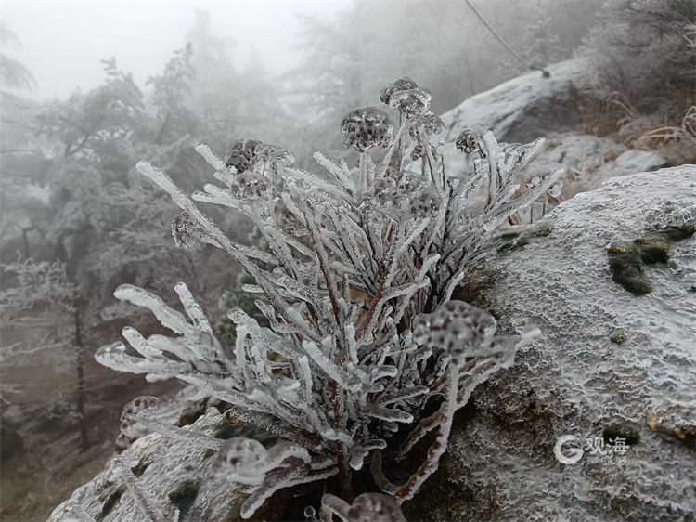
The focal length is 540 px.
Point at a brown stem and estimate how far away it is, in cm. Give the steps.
Location: (340, 450)
Endpoints: (333, 383), (348, 502)
Size in pixels = sqrt((348 - 333)^2 + (502 - 383)^2) = 120 px
Real size ≈ 7.6 cm
Distance = focal length * real size / size in pixels = 540 * 7.6 / 120 = 34.2 cm
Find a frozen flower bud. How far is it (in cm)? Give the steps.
Location: (366, 128)
Endpoints: (341, 129), (391, 127)
Size in pixels = sqrt((391 - 341)^2 + (129 - 127)^2) = 50 px
Real size ≈ 3.1 cm
Distance = focal length * real size / size in pixels = 540 * 3.1 / 50 = 33.5 cm
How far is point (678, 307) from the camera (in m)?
0.364
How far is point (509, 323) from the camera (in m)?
0.397
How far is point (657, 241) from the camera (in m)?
0.418
